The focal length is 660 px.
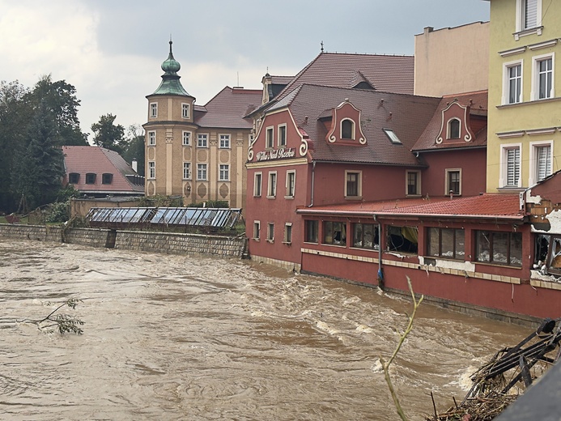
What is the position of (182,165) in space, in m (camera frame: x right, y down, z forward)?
(-8.70, -3.99, 58.34)

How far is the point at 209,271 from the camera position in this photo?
108ft

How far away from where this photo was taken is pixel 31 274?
3062cm

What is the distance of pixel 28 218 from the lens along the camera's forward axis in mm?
59312

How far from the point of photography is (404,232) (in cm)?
2470

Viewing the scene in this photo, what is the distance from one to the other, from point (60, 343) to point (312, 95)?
2226cm

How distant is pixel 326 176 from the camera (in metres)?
32.2

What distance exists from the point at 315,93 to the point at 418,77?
9.27 meters

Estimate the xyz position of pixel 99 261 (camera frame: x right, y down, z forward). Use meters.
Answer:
(-10.36, 2.94, 37.50)

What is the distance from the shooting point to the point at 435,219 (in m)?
22.3

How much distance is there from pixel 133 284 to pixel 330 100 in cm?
1472

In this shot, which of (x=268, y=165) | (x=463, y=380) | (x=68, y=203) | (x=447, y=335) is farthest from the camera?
(x=68, y=203)

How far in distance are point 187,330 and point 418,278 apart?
9.31m

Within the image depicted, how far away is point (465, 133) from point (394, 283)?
433 inches

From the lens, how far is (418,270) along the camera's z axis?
23.6 meters

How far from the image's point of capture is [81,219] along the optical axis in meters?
52.4

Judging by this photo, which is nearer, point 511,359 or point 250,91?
point 511,359

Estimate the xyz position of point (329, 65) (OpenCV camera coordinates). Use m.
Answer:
(3.50, -10.30, 46.53)

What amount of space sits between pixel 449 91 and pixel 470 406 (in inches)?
1430

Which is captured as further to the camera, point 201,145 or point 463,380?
point 201,145

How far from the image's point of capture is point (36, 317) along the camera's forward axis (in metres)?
19.8

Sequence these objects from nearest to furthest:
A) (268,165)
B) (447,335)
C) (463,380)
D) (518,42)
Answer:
(463,380) → (447,335) → (518,42) → (268,165)
